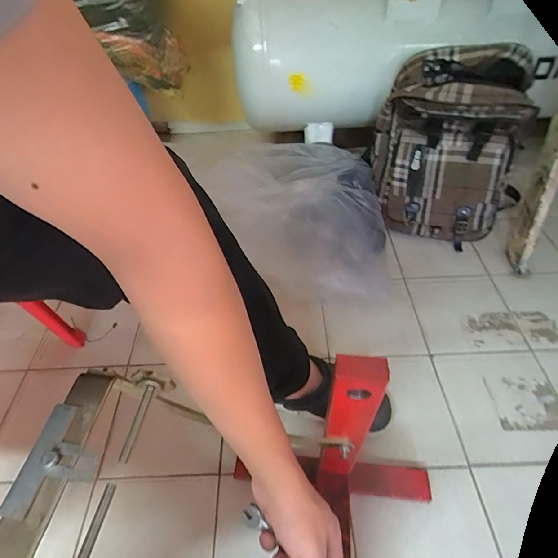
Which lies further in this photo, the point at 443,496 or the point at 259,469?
the point at 443,496

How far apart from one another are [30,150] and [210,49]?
125.1cm

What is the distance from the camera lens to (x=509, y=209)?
0.900 meters

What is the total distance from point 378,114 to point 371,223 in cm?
27.5

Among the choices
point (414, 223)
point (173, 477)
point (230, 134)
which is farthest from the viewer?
point (230, 134)

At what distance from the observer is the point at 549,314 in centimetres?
70.4

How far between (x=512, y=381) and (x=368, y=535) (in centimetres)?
36.8

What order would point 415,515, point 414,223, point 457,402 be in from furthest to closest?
point 414,223 → point 457,402 → point 415,515

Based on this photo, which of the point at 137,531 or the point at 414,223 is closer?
the point at 137,531

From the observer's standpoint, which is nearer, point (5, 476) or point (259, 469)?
point (259, 469)

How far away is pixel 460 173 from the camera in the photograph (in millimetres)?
786

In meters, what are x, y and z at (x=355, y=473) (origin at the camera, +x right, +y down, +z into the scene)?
(0.115, 0.291, 0.526)

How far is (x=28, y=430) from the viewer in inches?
24.76

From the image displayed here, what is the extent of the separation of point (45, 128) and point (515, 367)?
2.482 ft

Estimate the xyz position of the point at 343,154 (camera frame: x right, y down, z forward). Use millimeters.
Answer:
(157, -302, 855)

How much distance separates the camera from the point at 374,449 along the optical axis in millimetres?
566

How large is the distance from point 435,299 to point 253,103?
64.8 cm

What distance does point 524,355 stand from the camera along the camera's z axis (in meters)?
0.658

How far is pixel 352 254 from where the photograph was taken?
2.516 ft

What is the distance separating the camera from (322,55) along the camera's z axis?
85.2 cm

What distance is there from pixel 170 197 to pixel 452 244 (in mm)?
788

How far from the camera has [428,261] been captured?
826 millimetres

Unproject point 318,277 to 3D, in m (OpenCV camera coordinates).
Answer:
(0.080, -0.003, 0.710)
